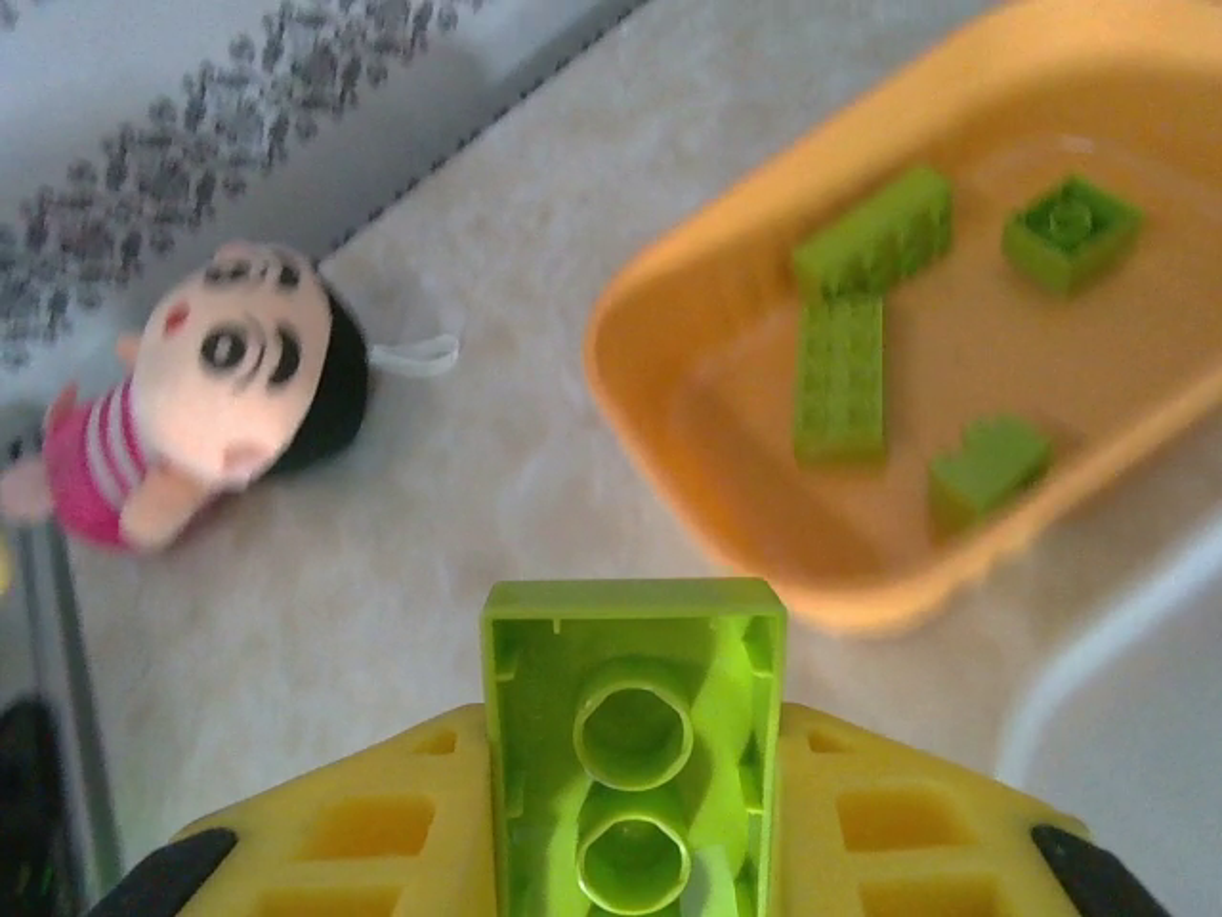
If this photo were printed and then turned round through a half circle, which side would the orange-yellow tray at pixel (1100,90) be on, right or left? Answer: Left
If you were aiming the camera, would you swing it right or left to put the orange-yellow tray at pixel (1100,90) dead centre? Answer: Right
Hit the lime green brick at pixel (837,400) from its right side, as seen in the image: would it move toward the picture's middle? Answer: Yes
